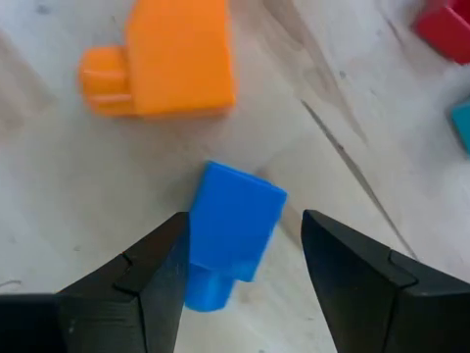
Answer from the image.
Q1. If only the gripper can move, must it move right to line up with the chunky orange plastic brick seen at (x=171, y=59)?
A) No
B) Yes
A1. A)

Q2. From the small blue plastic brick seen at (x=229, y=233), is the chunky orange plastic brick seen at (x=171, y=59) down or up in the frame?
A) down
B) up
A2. B)

